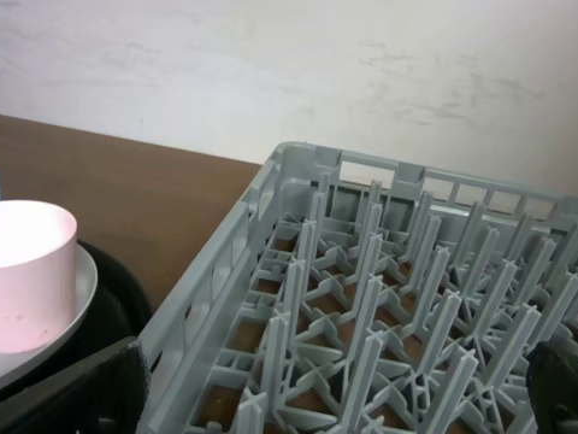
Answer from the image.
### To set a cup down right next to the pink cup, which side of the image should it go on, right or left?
left

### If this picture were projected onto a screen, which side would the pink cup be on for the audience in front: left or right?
left

